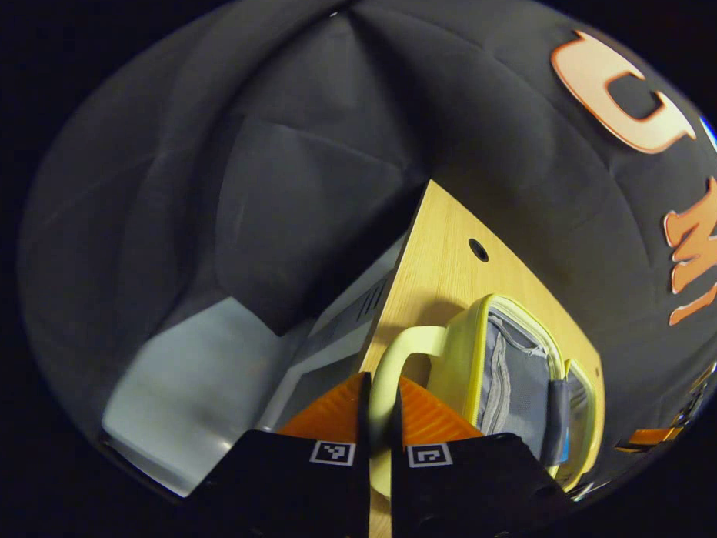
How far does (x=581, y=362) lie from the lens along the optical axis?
1.340 ft

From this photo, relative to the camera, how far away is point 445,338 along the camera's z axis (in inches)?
7.19

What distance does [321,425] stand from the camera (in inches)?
3.32

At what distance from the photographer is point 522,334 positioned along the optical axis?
250 millimetres

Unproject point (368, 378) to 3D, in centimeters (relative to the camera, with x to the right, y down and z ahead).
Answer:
(0.4, 7.2, 13.1)

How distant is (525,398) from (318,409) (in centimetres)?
24.3

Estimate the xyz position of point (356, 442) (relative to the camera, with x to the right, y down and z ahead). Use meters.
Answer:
(-0.003, 0.075, 0.072)

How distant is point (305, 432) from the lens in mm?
78

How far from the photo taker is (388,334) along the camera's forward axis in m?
0.21

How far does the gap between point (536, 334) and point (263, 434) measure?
330 millimetres

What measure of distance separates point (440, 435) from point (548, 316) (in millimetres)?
578

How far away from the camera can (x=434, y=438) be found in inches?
2.94

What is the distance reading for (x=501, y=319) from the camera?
0.24m

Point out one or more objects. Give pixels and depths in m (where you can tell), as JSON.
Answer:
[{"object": "pale handle", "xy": [398, 359]}, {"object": "open case", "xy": [522, 375], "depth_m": 0.212}]

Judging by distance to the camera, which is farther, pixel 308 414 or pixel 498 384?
pixel 498 384

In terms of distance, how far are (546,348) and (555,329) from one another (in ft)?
0.99
